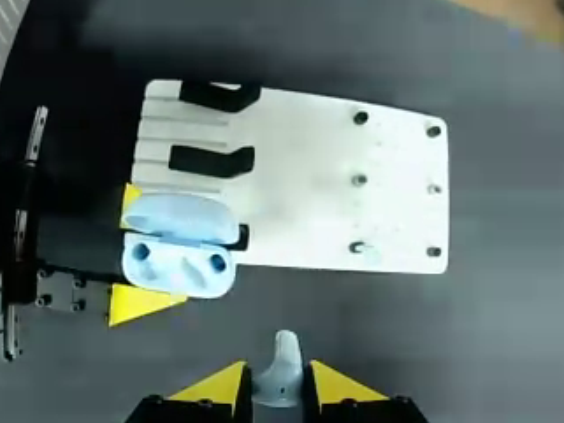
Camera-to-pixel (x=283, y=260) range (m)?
approximately 0.314 metres
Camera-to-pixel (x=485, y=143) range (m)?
approximately 0.371 metres
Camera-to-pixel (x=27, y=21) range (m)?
approximately 0.308 metres
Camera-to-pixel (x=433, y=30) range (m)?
approximately 0.381 metres
